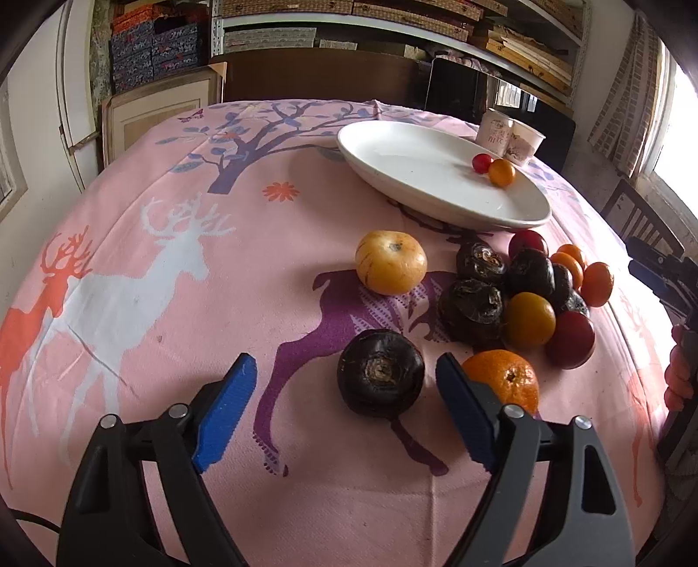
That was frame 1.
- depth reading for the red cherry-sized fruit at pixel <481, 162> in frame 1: 0.301m
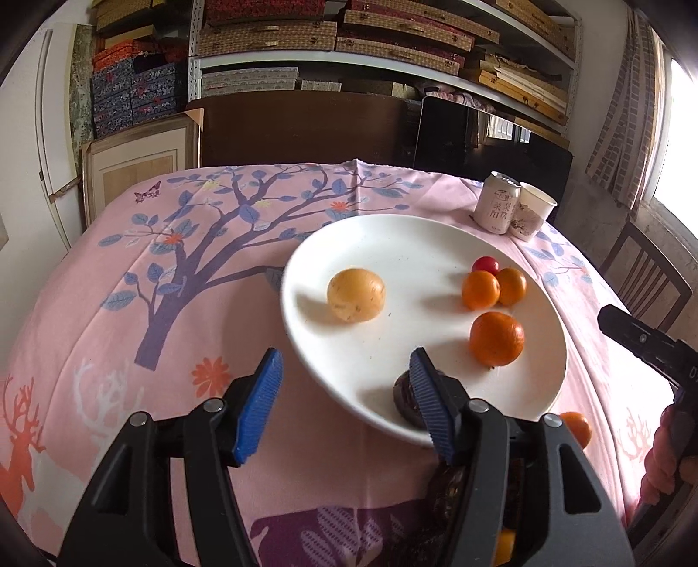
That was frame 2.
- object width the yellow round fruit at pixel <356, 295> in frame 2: 0.044m
